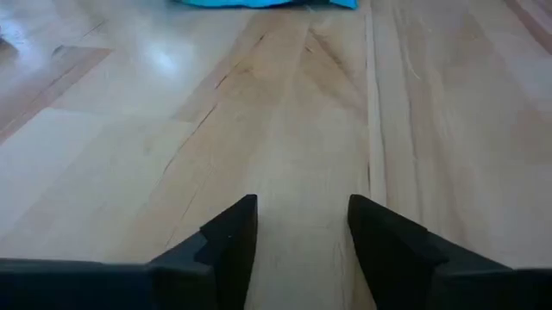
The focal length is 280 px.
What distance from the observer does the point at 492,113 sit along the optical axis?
157 millimetres

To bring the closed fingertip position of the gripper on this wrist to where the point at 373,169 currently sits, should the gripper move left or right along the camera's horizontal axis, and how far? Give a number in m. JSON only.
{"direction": "right", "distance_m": 0.034}

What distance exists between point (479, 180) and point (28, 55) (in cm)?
30.6

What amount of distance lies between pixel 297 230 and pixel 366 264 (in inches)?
1.21

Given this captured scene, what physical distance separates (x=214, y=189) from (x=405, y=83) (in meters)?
0.14

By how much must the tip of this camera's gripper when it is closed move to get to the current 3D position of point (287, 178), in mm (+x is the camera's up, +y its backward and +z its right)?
(9, -19, -6)

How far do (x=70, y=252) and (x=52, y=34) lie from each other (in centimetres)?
22.2

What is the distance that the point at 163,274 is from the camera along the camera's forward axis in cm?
3.6

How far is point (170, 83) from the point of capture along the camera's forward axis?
0.595 ft

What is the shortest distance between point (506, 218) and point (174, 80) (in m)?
0.19

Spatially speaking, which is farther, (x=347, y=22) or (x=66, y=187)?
(x=347, y=22)

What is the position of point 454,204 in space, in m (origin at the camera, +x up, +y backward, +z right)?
(-0.020, -0.117, 0.074)

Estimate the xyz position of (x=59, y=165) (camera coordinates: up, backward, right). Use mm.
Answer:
(-4, -135, -107)

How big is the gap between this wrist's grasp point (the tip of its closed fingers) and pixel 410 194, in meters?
0.05

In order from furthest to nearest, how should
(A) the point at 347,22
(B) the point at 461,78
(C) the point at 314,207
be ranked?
(A) the point at 347,22 → (B) the point at 461,78 → (C) the point at 314,207

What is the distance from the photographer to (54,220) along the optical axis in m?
0.12

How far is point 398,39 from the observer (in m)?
0.22

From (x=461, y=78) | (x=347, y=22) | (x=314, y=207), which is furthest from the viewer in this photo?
(x=347, y=22)

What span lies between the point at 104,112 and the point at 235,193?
101mm

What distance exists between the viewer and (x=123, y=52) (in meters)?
0.21

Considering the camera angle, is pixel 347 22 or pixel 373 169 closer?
pixel 373 169

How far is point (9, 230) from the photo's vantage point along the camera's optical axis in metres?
0.11

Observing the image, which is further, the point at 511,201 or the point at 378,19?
the point at 378,19

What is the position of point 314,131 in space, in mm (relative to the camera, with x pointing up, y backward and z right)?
(14, -149, 19)

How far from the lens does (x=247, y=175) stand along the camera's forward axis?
0.13 meters

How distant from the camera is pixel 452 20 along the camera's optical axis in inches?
9.51

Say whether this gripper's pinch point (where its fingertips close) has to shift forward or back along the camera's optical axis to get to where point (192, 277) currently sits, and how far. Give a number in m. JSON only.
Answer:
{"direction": "back", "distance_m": 0.064}
